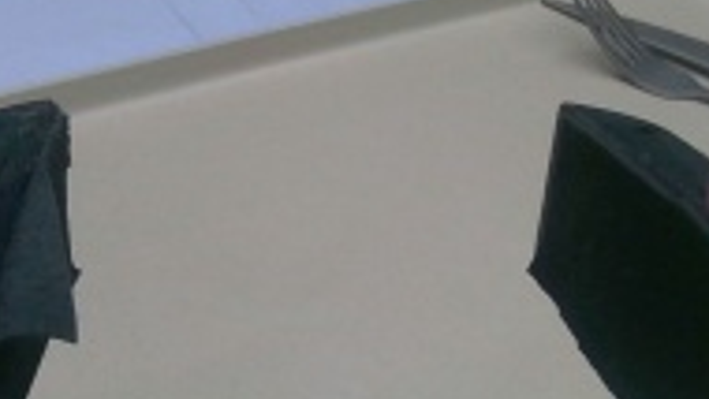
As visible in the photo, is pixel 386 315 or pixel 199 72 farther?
pixel 199 72

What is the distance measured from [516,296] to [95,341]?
116 millimetres

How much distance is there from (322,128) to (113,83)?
75 millimetres

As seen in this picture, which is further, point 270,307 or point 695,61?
point 695,61

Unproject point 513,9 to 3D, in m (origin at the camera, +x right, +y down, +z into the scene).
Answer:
(0.067, -0.082, 0.360)

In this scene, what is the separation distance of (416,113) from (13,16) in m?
0.177

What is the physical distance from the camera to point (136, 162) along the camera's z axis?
26.1 cm

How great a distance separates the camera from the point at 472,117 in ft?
0.974

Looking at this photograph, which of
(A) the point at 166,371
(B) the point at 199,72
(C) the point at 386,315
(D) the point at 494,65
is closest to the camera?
(A) the point at 166,371

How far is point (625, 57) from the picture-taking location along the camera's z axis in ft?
1.088

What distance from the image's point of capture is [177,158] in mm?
264

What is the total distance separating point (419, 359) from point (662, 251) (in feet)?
0.428

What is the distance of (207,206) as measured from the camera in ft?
0.814

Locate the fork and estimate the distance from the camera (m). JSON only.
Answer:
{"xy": [613, 20], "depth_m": 0.342}

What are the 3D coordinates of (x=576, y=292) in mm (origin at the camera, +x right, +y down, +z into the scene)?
(27, 12, 105)

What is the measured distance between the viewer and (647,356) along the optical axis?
9.2 centimetres

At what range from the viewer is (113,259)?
0.228 meters

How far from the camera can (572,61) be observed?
0.333 m
